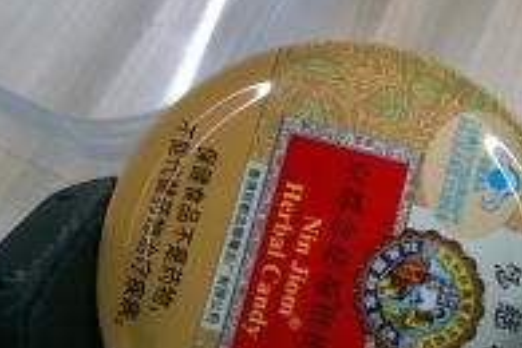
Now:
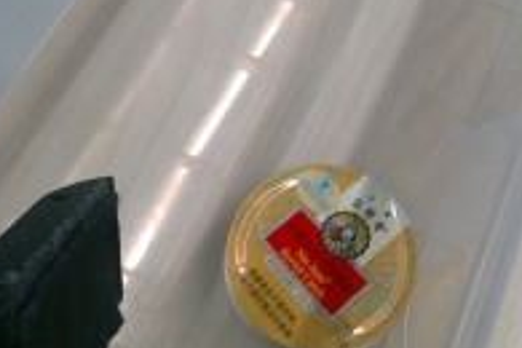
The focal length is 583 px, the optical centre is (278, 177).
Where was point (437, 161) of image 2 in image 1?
out of view
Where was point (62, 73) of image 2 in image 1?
out of view
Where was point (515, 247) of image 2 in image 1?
hidden
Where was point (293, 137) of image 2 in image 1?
out of view
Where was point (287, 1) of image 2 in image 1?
out of view
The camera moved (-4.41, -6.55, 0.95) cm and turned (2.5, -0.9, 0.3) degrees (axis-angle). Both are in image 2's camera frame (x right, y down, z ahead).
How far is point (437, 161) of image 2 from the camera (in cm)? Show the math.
In image 1: out of view, so can't triangulate
Depth ≈ 25.2 cm
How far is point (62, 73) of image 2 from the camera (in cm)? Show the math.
In image 1: out of view, so can't triangulate
Depth ≈ 26.7 cm
